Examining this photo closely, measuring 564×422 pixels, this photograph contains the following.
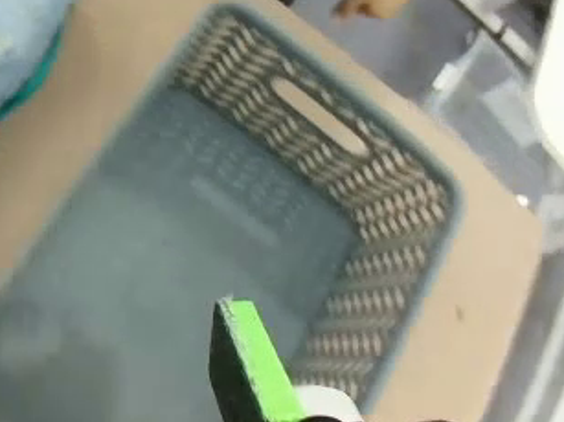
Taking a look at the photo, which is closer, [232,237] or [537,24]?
[232,237]

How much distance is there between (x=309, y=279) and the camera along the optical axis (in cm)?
52.8

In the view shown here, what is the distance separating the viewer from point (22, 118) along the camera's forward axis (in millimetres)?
454

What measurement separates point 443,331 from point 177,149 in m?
0.284

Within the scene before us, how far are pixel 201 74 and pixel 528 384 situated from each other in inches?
64.09

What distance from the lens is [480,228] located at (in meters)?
0.623

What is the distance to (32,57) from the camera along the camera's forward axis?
0.411 meters

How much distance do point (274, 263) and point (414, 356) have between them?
15.5 cm

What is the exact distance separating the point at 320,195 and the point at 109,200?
0.174 m

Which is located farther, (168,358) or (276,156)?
(276,156)

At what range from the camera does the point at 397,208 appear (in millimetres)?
508

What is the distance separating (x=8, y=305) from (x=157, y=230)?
12.1cm

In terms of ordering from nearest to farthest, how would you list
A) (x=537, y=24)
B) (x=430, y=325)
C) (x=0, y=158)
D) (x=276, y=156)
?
(x=0, y=158)
(x=276, y=156)
(x=430, y=325)
(x=537, y=24)

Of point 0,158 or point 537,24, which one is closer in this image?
point 0,158

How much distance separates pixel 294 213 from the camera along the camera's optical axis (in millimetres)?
534

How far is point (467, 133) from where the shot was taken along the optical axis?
1737 millimetres

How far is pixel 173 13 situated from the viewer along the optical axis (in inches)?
20.79

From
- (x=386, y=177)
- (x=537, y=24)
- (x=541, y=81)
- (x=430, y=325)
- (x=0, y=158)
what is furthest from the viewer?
(x=537, y=24)

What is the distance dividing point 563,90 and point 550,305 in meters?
1.293

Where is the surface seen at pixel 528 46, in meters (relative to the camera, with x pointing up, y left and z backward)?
(0.513, -0.818, -2.039)

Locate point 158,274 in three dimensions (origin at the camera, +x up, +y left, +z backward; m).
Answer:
(-0.046, 0.088, -0.475)

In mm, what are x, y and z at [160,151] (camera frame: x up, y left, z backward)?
(45, 91, -495)

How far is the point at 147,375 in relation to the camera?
1.493ft
